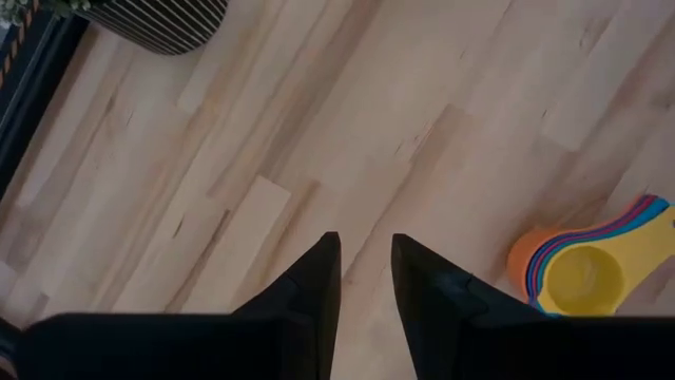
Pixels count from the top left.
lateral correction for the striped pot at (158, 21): left
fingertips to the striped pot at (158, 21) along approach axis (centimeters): 23.5
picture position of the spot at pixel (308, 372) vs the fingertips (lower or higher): lower
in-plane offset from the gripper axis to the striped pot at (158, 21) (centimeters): left: 17.1 and up: 9.6
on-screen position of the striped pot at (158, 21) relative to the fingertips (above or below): above
